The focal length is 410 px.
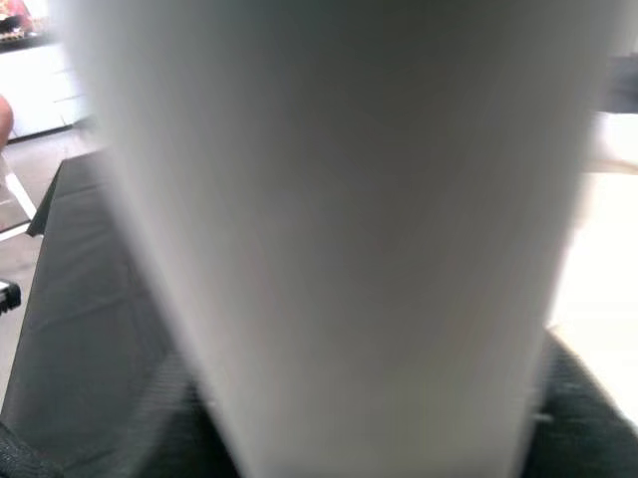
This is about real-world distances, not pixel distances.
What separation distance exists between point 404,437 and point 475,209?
38 millimetres

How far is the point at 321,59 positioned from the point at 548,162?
0.03m

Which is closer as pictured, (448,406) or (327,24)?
(327,24)

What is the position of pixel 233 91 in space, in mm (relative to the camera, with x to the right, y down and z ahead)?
(-9, -14, 40)

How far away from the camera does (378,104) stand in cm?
3.9

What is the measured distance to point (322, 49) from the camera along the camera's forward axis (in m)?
0.04

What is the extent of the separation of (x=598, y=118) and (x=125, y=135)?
5.0 centimetres

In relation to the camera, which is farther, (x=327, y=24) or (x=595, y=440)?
(x=595, y=440)

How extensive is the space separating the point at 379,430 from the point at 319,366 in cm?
1.6

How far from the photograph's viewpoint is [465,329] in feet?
0.16

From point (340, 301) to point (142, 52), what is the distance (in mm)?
34

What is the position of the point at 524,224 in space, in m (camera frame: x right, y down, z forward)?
(0.022, -0.001, 0.045)

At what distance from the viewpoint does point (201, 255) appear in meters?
0.05

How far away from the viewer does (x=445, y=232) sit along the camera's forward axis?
44 mm

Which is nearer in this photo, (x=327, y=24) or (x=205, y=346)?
(x=327, y=24)

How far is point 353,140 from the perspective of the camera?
0.04m

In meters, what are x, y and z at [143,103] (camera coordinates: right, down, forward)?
(-0.019, -0.014, 0.042)

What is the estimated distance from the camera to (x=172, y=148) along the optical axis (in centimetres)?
4.4

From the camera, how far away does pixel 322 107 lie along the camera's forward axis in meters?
0.04

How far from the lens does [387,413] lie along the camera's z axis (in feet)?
0.19
